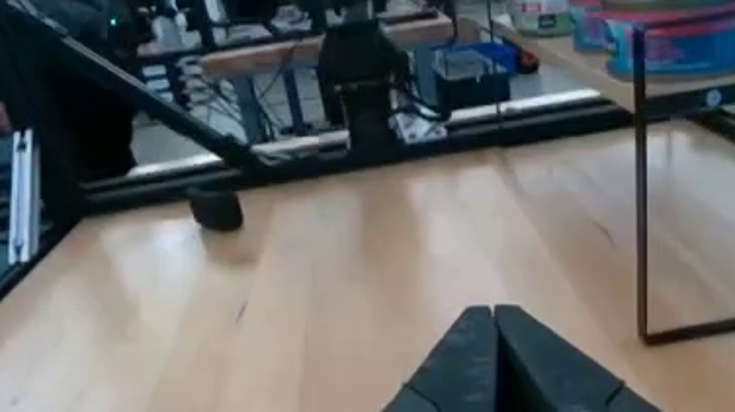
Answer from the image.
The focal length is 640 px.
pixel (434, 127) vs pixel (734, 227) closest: pixel (734, 227)
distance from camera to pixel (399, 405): 7.0 cm
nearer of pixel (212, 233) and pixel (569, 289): pixel (569, 289)
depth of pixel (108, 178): 78.3 cm
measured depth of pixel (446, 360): 8.1 cm
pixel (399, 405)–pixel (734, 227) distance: 46.0 cm
